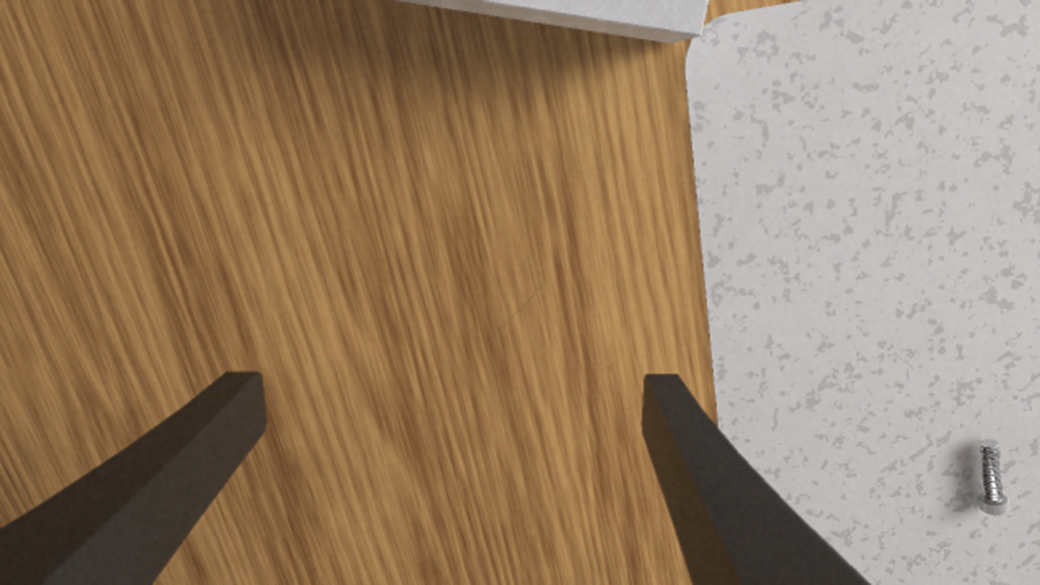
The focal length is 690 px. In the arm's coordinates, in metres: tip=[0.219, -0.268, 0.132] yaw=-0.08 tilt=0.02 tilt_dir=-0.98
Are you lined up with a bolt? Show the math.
Bolt: pixel (992, 480)
Going straight down, the gripper lands at: (470, 315)
Error right in the image ≈ 0.162 m
Error up in the image ≈ -0.051 m
Image right, in the arm's axes = (cos(yaw), sin(yaw)) = (cos(-0.08), sin(-0.08)) = (0.997, -0.080)
Image up, in the arm's axes = (-sin(yaw), cos(yaw)) = (0.080, 0.997)
Move = error right × image right + error up × image up = 0.162 × (0.997, -0.080) + (-0.051) × (0.080, 0.997) = (0.157, -0.064) m
Target = tip + move = (0.219, -0.268) + (0.157, -0.064) = (0.376, -0.332) m
Distance to move = √(0.157² + (-0.064)²) = 0.170 m
Lined up (within 0.02 m)? 0.170 ≥ 0.02, so no
